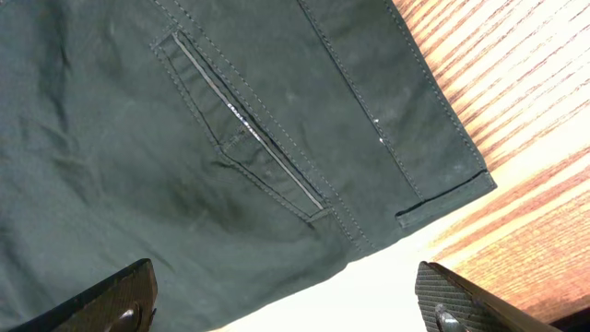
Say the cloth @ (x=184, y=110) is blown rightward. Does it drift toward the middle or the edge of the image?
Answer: The middle
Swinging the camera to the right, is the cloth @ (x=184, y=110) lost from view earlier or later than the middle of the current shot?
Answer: Earlier
